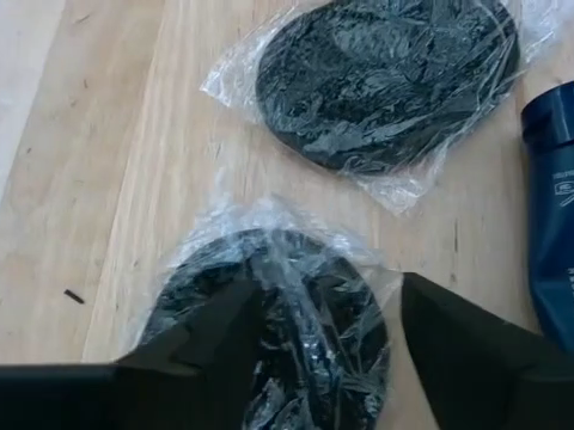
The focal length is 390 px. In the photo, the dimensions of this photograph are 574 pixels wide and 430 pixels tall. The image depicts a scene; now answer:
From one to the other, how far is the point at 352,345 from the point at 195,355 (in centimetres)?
5.4

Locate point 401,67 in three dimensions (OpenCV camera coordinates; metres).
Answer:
(0.039, -0.051, 0.133)

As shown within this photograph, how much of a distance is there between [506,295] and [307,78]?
0.317 feet

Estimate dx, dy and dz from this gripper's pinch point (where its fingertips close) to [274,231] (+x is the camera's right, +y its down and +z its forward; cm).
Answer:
(-1.6, -1.5, 0.9)

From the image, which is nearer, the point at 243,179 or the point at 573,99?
the point at 573,99

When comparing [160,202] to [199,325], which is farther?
[160,202]

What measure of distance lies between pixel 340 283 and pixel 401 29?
0.095 meters

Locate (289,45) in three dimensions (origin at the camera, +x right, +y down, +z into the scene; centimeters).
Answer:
(0.1, -6.3, 14.5)

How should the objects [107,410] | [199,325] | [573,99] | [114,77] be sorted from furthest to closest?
[114,77] > [573,99] > [199,325] > [107,410]

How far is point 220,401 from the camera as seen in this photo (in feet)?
0.220

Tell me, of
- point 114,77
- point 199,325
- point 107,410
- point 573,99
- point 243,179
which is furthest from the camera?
point 114,77

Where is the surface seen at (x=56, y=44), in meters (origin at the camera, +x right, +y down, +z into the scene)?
(-0.100, -0.074, 0.168)

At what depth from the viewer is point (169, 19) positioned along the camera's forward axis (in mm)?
165

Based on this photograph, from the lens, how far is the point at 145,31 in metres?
0.165

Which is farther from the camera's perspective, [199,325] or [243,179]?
[243,179]

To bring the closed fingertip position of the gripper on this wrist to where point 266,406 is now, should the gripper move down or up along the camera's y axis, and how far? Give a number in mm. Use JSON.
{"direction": "down", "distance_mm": 30}

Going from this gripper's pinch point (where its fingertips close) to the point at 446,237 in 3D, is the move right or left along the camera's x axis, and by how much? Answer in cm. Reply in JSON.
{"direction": "right", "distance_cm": 3.9}

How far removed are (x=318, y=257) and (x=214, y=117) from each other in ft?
0.233

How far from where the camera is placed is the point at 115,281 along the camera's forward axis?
13.1cm

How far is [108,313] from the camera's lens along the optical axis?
12.8 cm

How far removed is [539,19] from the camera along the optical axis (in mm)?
144

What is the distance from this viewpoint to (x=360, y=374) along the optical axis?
0.331 feet

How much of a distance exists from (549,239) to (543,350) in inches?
1.90

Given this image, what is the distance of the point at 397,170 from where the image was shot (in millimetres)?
129

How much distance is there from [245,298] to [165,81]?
0.349ft

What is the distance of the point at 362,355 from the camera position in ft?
0.335

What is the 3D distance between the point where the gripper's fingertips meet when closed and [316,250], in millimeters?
11
